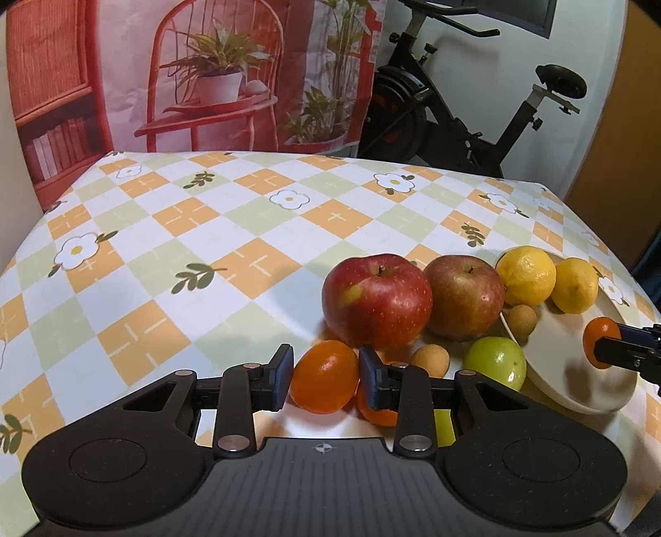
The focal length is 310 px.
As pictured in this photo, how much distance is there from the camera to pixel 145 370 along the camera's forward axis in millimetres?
173

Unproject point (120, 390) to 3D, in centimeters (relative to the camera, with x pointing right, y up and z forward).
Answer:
(-13.1, -7.2, 15.8)

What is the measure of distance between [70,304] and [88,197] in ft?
0.634

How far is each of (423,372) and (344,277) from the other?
0.297 ft

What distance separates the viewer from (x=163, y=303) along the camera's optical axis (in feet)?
0.700

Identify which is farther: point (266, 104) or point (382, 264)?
point (266, 104)

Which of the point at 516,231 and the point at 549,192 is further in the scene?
the point at 549,192

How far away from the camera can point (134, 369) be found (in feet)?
0.564

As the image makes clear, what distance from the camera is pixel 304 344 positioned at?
0.680ft

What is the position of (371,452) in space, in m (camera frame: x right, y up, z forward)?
(0.010, -0.037, 0.058)

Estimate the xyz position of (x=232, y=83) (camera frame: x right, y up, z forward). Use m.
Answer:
(-0.253, 0.538, 0.700)

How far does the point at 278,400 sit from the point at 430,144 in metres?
1.379

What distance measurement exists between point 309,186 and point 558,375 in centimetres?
33.7

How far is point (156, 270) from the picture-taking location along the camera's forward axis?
0.775ft

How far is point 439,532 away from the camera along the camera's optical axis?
0.035 metres

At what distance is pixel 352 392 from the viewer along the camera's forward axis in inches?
6.12

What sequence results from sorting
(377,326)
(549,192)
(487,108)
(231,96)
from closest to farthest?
(377,326), (549,192), (231,96), (487,108)

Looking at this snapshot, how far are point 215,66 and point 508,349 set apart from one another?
0.852 m

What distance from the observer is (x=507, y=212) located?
1.295 ft

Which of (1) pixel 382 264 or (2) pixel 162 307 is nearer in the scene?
(1) pixel 382 264

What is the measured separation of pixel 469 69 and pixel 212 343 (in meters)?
1.583

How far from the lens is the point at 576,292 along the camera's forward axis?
0.709 feet

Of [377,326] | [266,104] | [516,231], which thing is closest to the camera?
[377,326]
